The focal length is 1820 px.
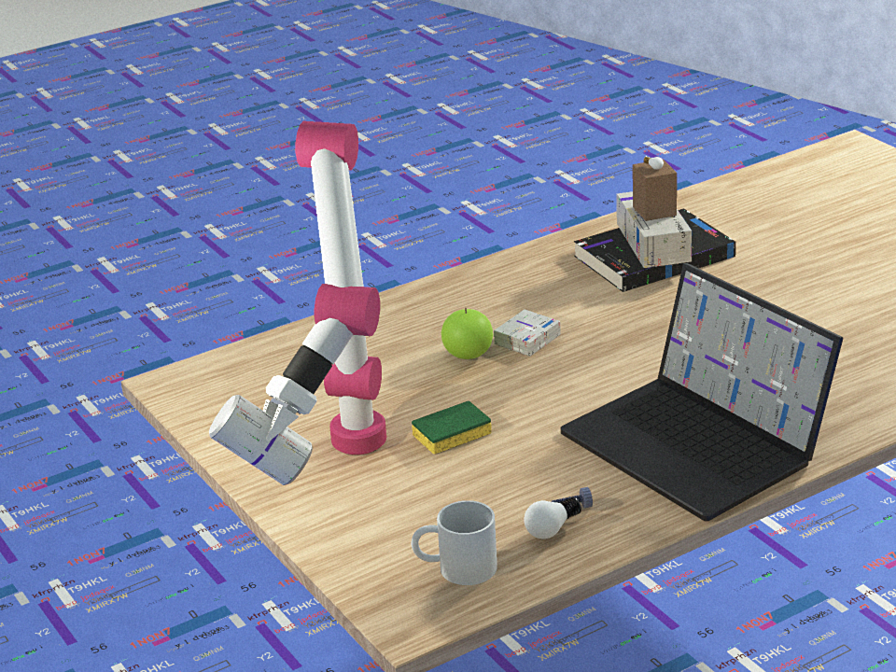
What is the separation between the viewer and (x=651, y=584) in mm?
3875

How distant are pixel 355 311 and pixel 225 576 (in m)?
1.77

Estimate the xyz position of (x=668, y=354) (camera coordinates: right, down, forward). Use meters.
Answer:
(0.342, 0.028, 2.821)

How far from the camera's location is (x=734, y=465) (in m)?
2.63

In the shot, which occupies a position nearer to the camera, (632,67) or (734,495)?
(734,495)

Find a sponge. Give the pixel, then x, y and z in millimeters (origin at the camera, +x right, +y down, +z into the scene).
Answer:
(451, 427), at (5, 136, 2728)

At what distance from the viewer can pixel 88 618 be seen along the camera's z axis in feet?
12.73

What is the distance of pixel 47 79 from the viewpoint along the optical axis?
21.693 ft

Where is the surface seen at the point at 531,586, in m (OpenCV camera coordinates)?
(0.111, 0.334, 2.426)

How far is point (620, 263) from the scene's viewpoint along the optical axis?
10.311ft

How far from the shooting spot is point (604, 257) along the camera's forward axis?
10.390 ft

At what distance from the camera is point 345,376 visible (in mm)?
2669

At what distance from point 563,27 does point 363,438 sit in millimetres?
4238

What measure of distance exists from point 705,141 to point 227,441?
3.76 metres

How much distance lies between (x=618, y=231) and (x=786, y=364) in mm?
676

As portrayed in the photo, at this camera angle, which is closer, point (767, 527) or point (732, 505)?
point (732, 505)

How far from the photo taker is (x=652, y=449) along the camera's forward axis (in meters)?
2.67

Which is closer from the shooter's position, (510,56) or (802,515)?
(802,515)

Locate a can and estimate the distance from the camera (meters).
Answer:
(252, 443), 2.318 meters
